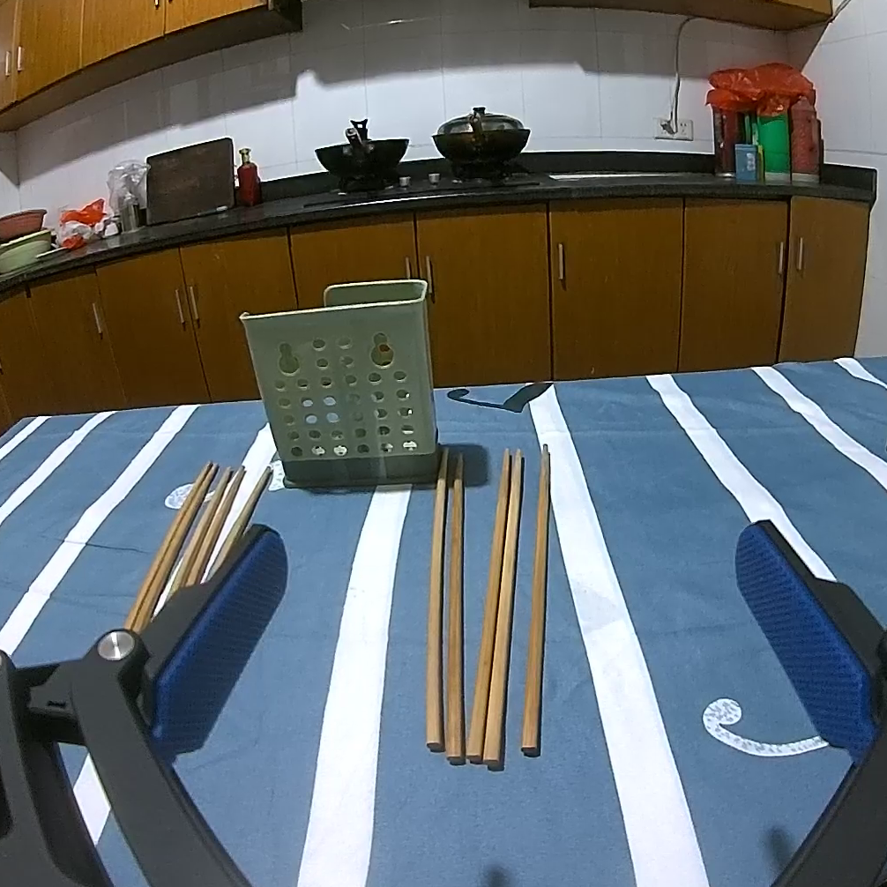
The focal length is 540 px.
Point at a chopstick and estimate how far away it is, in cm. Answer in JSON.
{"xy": [544, 482], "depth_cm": 40.2}
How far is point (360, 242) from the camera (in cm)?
150.6
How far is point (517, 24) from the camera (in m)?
1.79
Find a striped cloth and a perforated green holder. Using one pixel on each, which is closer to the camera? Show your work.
Striped cloth: at (682, 777), depth ≈ 18.3 cm
Perforated green holder: at (343, 371), depth ≈ 37.5 cm
Depths: 18.3 < 37.5
Closer to the camera: striped cloth
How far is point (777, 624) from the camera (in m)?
0.09
